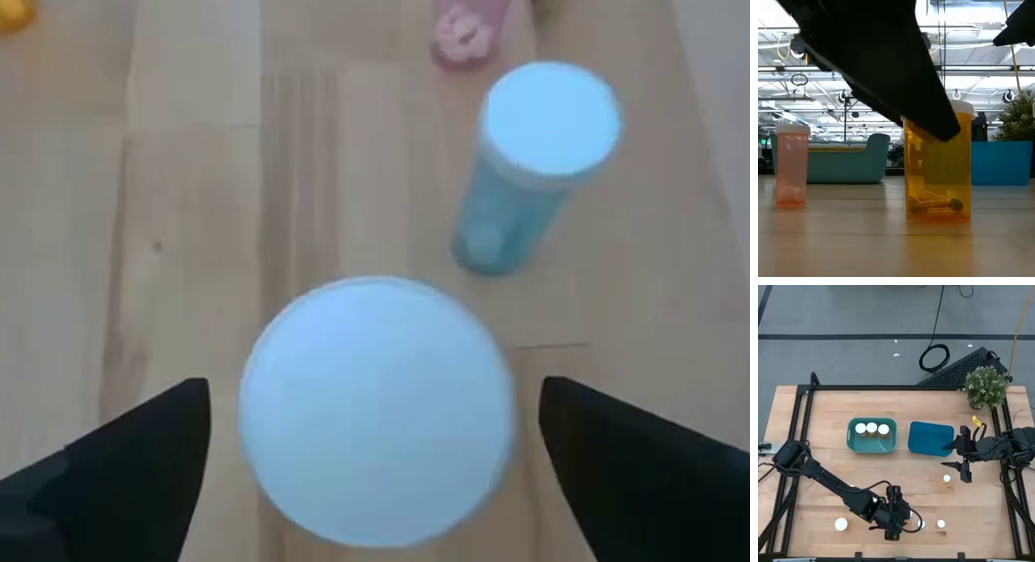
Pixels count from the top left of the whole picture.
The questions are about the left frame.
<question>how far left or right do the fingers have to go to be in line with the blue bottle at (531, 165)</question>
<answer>That's 0.029 metres right.</answer>
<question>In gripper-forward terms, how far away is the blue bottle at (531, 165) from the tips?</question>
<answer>Something like 0.013 metres.</answer>
